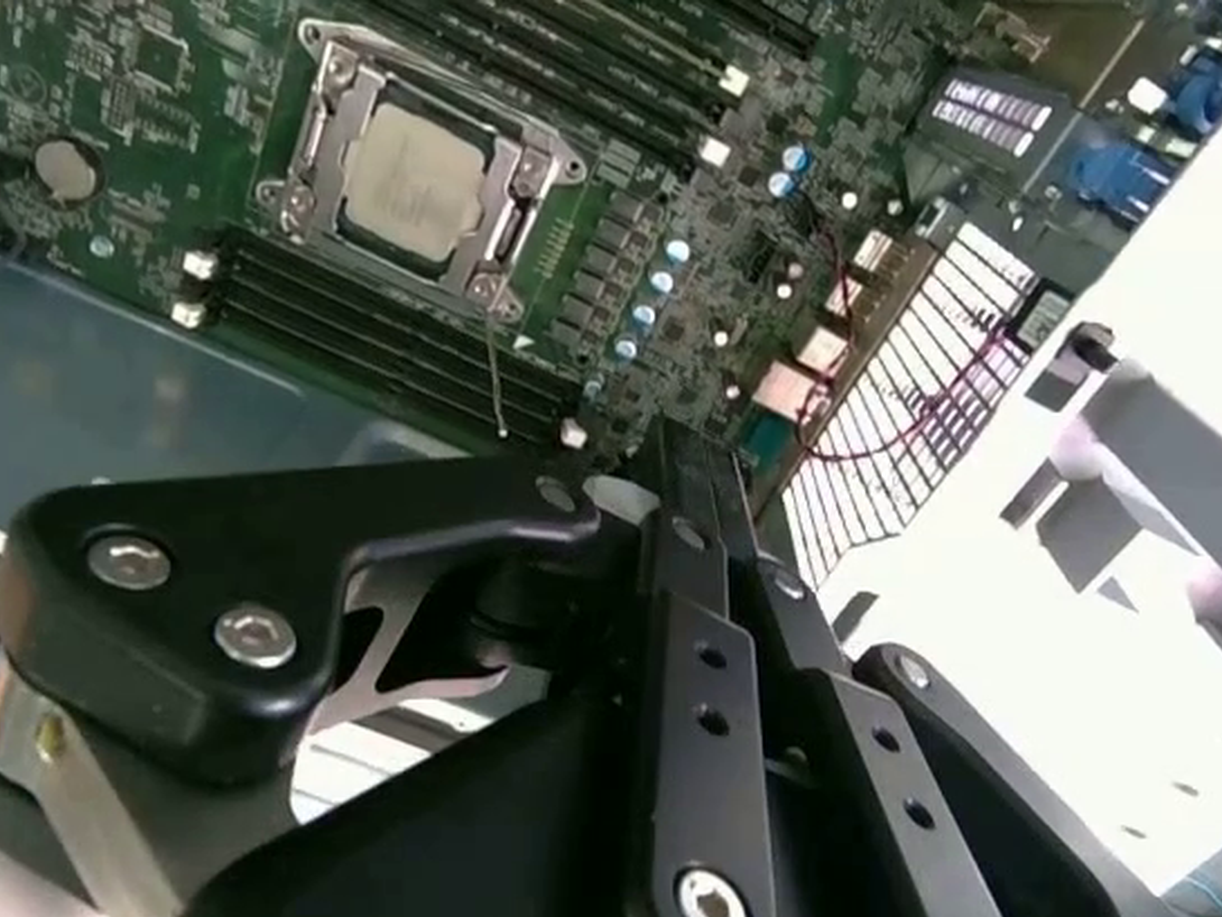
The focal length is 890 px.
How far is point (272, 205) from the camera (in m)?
0.316
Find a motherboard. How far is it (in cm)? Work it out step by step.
Location: (521, 223)
Opposite edges: (28, 233), (864, 233)
Size in pixels = 864 - 28 = 836 px
Physical size: about 30.5 cm
Depth = focal length * physical size / size in pixels = 890 * 30.5 / 836 = 32.5 cm
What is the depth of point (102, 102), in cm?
30.1
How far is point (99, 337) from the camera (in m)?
0.317
